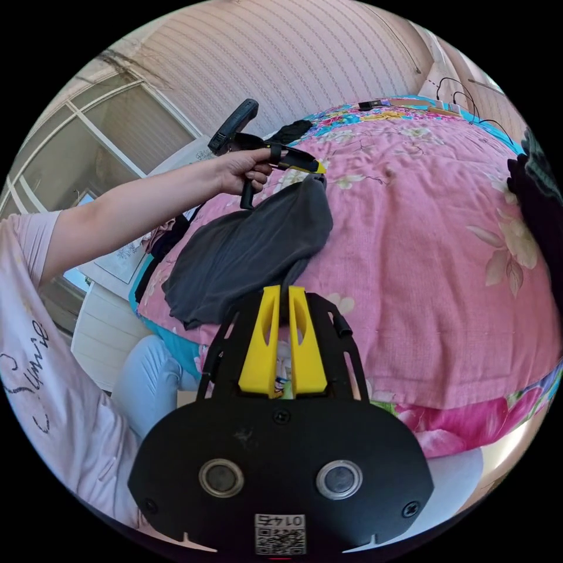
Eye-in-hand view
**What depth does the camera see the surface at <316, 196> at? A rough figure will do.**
8 inches

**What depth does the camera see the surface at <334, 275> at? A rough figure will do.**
6 inches

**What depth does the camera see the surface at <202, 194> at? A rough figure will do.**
8 inches

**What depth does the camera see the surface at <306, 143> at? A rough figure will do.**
17 inches

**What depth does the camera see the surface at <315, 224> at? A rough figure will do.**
7 inches

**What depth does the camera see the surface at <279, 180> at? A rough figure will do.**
15 inches

